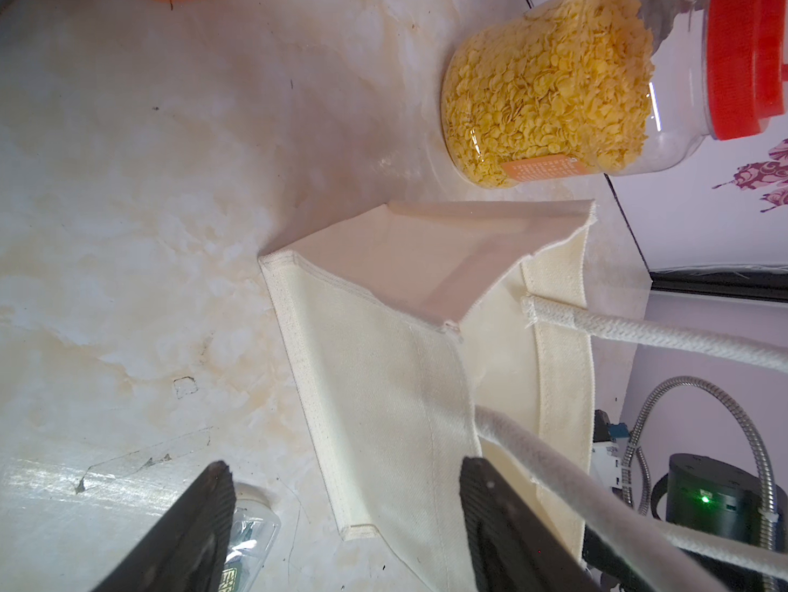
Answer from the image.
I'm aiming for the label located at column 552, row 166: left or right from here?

right

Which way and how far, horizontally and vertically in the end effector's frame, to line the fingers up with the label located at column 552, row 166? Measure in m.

right by 0.172 meters / up by 0.033 meters

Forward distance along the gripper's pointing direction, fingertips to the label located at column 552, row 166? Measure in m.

roughly 0.241 meters

